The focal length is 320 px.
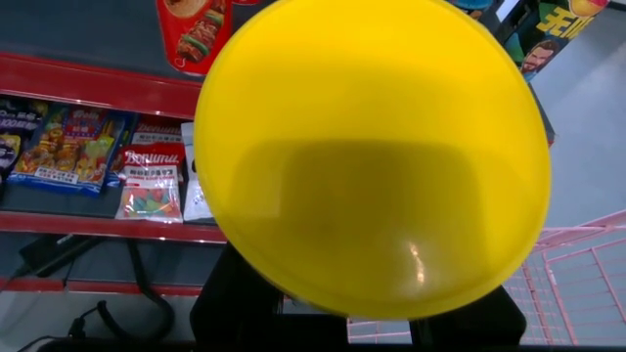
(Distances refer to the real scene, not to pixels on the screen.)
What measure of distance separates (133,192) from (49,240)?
0.48m

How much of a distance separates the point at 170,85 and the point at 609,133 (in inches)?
103.37

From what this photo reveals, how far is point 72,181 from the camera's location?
2.078 ft

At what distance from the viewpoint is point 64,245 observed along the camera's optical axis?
916 millimetres

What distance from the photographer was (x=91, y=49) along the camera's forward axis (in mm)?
320

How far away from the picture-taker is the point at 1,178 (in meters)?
0.62

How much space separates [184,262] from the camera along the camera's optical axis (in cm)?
100.9

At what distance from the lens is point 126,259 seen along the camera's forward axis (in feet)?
3.19

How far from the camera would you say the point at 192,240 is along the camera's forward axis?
27.29 inches

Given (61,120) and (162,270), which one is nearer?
(61,120)

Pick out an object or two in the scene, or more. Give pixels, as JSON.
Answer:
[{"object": "pink wire cart", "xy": [587, 279]}, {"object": "round yellow lid", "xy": [372, 156]}]

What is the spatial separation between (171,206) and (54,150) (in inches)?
10.31

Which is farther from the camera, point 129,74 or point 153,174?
point 153,174

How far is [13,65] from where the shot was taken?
0.30m

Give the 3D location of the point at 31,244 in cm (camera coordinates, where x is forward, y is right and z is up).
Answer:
(89.6, -79.6, -18.1)

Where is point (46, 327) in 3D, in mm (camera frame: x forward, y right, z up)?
(930, -781, -425)

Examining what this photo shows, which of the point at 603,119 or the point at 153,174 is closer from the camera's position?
the point at 153,174

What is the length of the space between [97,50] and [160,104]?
0.08 metres
